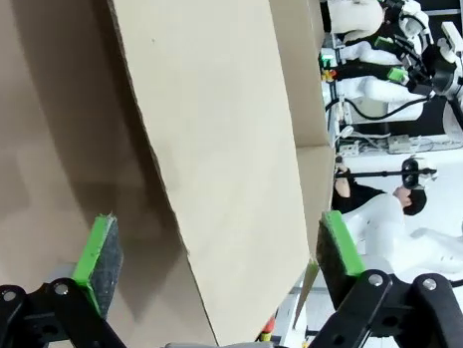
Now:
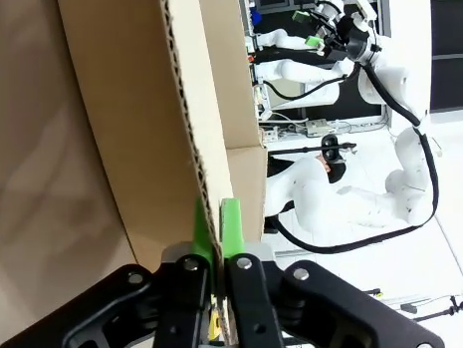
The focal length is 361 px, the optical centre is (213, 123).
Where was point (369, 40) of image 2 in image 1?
[457, 72]
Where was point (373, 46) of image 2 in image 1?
[461, 79]
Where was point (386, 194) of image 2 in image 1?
[462, 238]
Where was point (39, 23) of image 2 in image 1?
[22, 124]
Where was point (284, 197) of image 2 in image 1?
[356, 237]
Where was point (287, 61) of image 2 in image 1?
[370, 78]
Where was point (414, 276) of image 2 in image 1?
out of view
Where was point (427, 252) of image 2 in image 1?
out of view
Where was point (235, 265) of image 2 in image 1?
on the gripper
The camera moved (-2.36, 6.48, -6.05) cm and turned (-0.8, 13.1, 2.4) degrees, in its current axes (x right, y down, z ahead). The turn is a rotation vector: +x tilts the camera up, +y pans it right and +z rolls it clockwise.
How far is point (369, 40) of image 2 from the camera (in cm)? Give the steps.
In image 1: (457, 72)
Lens distortion: too large to triangulate
Depth ≈ 78.7 cm
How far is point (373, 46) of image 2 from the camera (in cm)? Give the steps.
In image 1: (461, 79)
Lens distortion: too large to triangulate
Depth ≈ 80.2 cm
